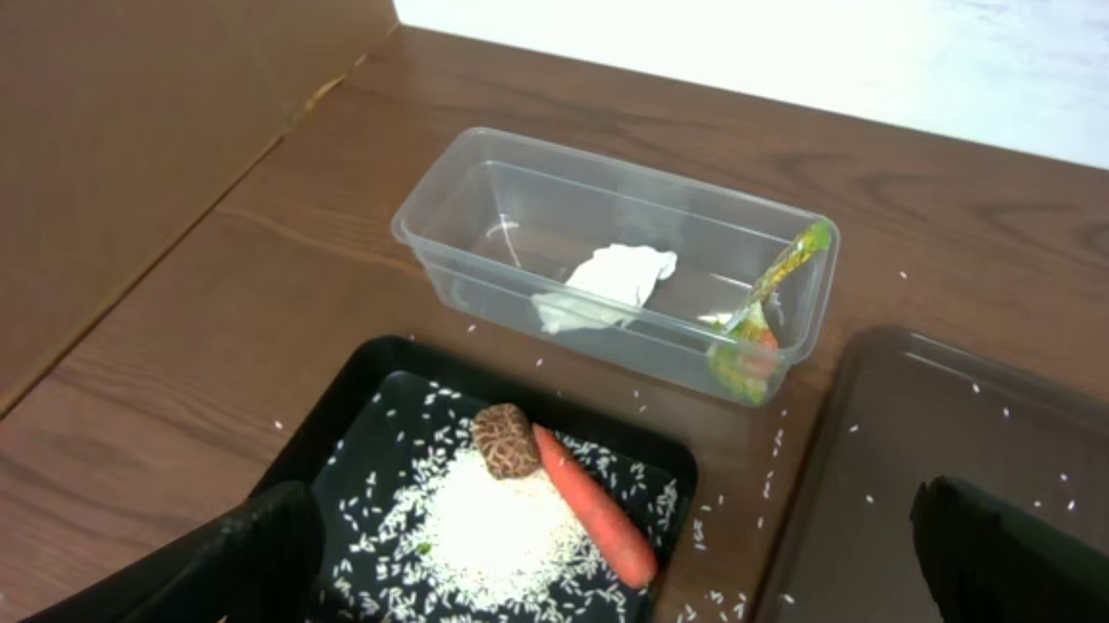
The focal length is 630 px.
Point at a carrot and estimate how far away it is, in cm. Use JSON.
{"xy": [610, 529], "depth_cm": 40.2}
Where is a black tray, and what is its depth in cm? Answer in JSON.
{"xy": [371, 407], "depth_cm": 47.9}
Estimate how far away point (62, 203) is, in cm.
49.3
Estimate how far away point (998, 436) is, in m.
0.46
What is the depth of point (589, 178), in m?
0.53
